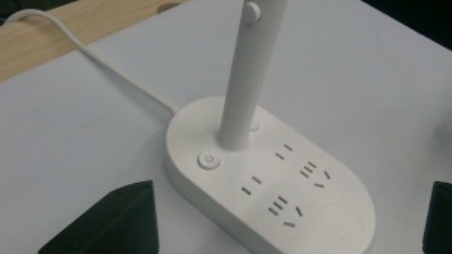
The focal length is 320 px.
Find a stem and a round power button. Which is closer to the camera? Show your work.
Stem: at (248, 73), depth: about 18.9 cm
Round power button: at (209, 162), depth: about 23.4 cm
Compare the depths: 18.9 < 23.4
Closer: stem
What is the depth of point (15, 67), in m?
0.310
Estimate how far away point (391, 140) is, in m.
0.342
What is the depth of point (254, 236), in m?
0.220
